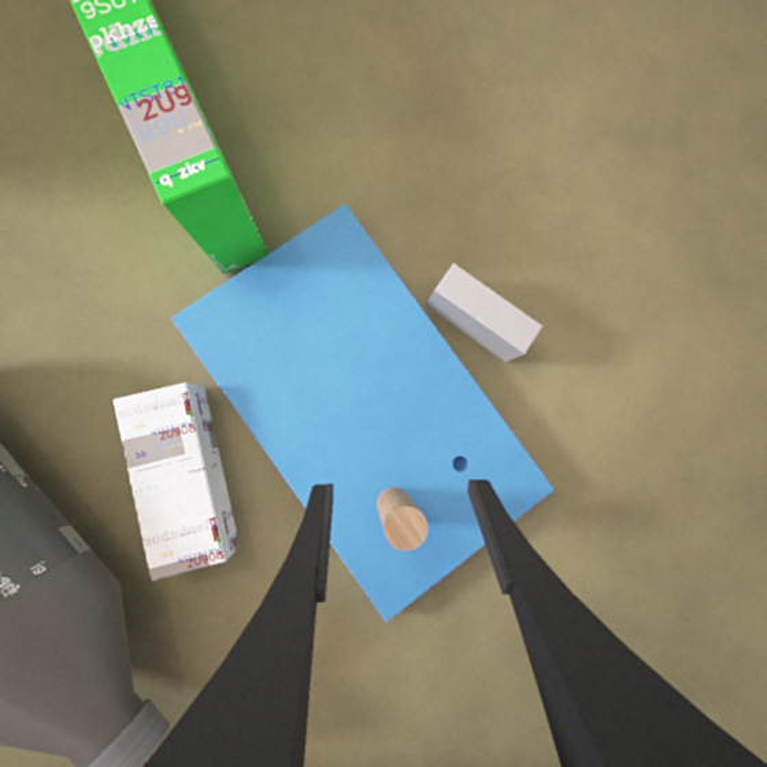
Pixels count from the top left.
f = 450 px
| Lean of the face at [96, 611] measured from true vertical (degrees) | 13 |
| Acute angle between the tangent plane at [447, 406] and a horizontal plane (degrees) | 0 |
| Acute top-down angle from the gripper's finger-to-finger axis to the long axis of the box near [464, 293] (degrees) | 36 |
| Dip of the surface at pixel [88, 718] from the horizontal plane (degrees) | 40 |
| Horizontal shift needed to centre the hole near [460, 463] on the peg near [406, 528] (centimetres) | 3.6 |
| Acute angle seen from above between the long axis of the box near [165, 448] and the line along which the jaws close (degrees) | 77 |
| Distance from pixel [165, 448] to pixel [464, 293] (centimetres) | 14.7 |
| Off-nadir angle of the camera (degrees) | 6 |
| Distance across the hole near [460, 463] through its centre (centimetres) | 0.8 |
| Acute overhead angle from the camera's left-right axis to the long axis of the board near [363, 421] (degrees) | 54 |
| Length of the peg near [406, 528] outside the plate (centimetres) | 4.8 |
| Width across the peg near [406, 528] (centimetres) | 1.6 |
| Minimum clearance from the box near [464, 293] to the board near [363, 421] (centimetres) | 0.6 |
